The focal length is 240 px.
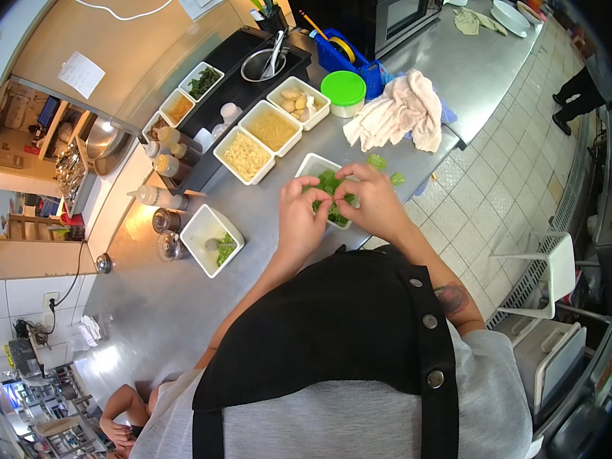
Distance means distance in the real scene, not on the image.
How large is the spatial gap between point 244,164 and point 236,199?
0.294ft

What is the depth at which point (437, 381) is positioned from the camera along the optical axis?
0.129 m

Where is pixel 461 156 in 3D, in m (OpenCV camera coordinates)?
(1.037, -0.492, 1.262)

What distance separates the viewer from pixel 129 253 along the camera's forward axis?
66.4 centimetres

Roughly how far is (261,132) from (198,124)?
0.262 metres

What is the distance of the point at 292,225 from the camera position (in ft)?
1.095

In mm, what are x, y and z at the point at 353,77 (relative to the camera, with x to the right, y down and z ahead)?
(111, -338, 441)

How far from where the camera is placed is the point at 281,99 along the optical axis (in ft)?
1.690

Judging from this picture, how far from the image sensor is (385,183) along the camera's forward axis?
323 millimetres

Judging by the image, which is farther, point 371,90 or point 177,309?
point 177,309

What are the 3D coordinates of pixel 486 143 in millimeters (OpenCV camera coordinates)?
(1253, -604, 1192)

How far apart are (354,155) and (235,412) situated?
521 millimetres

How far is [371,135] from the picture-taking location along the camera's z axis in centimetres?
49.3

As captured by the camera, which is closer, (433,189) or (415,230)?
(415,230)

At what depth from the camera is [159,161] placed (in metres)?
0.444

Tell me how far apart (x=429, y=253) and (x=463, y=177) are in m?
1.290

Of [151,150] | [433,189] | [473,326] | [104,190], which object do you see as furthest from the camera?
[433,189]

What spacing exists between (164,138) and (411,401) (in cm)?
62.5

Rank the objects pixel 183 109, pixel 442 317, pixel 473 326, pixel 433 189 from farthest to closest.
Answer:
pixel 433 189, pixel 183 109, pixel 473 326, pixel 442 317

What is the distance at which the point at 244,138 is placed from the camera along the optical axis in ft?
1.708

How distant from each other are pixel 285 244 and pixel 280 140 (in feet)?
0.952

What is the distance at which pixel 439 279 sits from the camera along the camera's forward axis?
30.7 cm
